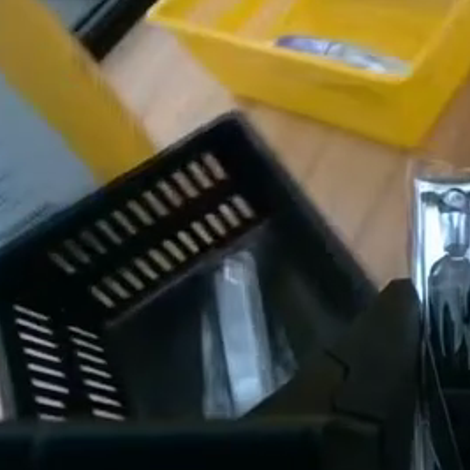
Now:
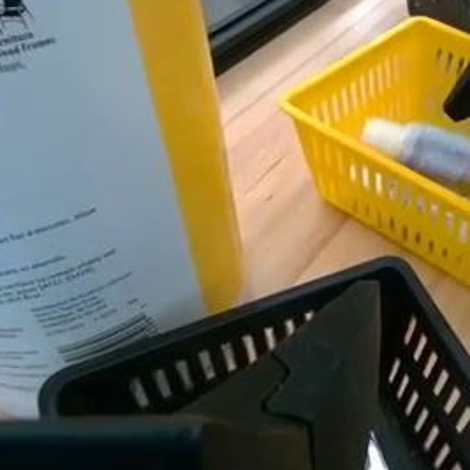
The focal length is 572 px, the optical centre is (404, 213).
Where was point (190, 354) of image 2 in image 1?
[88, 224]
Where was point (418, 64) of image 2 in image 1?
out of view
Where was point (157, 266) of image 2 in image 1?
[37, 161]
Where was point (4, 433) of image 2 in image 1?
on the gripper
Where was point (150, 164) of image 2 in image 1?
out of view
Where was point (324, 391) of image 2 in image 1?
on the gripper
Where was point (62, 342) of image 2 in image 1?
out of view
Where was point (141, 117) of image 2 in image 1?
out of view
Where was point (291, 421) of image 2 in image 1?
on the gripper
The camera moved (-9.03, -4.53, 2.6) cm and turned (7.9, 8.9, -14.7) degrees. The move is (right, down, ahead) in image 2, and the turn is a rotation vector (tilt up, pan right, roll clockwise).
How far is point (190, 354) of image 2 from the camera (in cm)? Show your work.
In image 1: (88, 224)
Lens distortion: small
Without the rotation = (88, 224) rotated by (-7.9, -8.9, 14.7) degrees = (-42, 206)
Disparity in x = -42 - 190 = -232 px
Pixels from centre = -42 - 404 = -446 px
Depth = (focal length * move right - pixels from centre * move ahead) / disparity = (572 * (-9.03) - (-446) * 2.6) / (-232) = (-5165.16 - (-1159.6)) / (-232) = -4005.56 / (-232) = 17.3 cm
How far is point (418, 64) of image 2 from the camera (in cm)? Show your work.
In image 1: out of view, so can't triangulate
Estimated depth ~ 31.5 cm
